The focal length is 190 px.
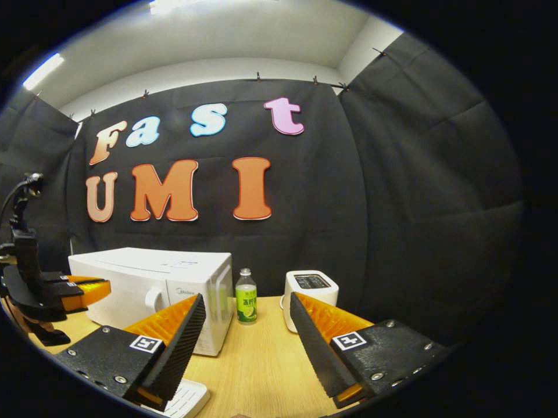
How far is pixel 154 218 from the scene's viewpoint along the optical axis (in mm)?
686

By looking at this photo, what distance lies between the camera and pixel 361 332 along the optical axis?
0.231ft

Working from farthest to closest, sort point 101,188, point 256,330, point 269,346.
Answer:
point 101,188
point 256,330
point 269,346

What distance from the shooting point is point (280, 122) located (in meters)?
0.801

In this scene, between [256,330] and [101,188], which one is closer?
[256,330]

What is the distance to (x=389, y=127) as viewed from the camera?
0.680 meters

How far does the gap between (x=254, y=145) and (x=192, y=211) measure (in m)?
0.423

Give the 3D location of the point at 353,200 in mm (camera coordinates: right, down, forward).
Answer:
(345, -45, 804)

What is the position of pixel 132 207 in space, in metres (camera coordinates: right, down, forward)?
(-0.680, -0.013, 0.673)

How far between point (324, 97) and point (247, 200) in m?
0.813

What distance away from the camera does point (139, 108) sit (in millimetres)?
720

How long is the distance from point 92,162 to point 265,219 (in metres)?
1.111

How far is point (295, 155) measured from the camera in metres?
0.792

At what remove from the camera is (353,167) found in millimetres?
823

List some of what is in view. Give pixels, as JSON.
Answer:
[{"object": "bench", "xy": [255, 360]}]

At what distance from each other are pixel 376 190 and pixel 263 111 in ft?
2.227

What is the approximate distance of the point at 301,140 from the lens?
2.643 ft

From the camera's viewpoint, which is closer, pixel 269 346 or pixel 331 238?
pixel 269 346
